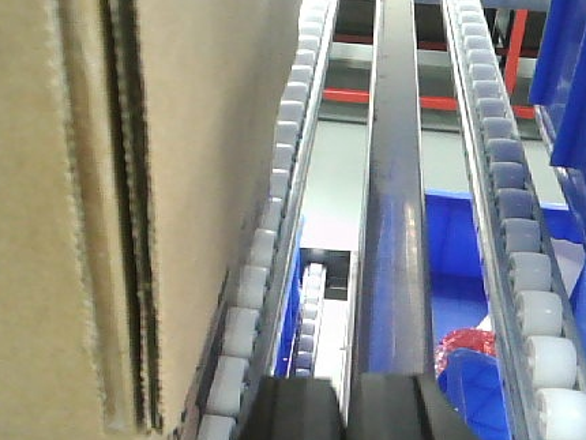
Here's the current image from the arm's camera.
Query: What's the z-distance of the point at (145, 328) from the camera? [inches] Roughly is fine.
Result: 6 in
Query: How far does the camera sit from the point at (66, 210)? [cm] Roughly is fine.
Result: 14 cm
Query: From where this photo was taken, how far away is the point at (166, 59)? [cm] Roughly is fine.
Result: 16 cm
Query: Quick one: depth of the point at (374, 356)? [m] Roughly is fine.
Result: 0.31 m
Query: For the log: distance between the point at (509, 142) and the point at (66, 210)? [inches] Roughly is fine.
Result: 17 in
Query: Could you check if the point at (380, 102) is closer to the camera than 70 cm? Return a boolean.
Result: true
